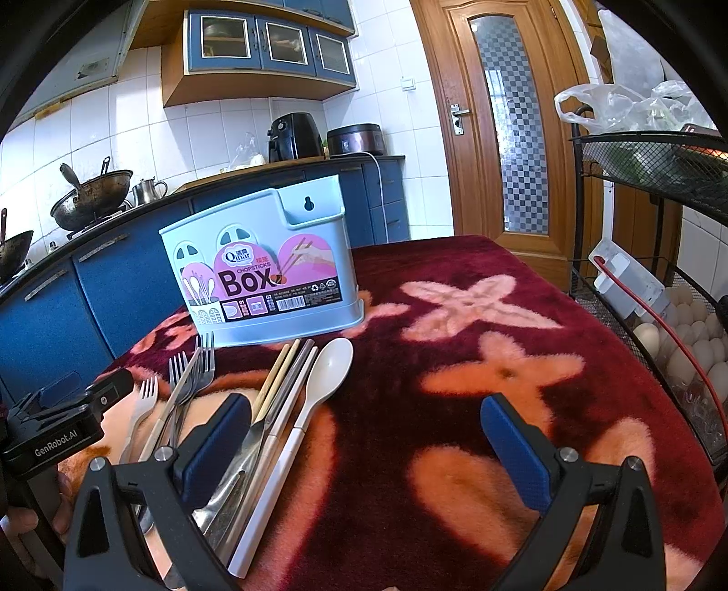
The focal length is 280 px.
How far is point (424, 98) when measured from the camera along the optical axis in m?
1.178

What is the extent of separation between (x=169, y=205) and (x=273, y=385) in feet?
2.304

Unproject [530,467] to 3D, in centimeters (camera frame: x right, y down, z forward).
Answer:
(5.0, 4.6, 6.5)

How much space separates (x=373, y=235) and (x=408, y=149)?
602mm

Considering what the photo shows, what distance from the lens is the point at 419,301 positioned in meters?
0.287

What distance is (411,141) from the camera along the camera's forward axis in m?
1.369

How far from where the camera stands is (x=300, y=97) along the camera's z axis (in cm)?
131.1

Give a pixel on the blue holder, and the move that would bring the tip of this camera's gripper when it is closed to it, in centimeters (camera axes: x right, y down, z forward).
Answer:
(269, 268), offset (-8.6, -7.8, 10.6)

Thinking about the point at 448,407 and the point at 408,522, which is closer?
the point at 408,522

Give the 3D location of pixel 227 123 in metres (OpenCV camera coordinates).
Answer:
(-0.699, -0.978, 1.044)

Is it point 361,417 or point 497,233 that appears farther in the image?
point 497,233

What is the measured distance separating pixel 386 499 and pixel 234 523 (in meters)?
0.073

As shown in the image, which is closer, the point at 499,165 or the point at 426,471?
the point at 426,471

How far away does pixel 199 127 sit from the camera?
932 mm

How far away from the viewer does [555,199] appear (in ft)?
3.553

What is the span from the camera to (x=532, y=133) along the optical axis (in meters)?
0.979

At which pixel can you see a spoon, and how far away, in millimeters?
(328, 368), 184 millimeters

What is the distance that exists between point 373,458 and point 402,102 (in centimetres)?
173.8

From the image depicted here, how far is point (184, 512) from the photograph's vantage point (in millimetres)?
42
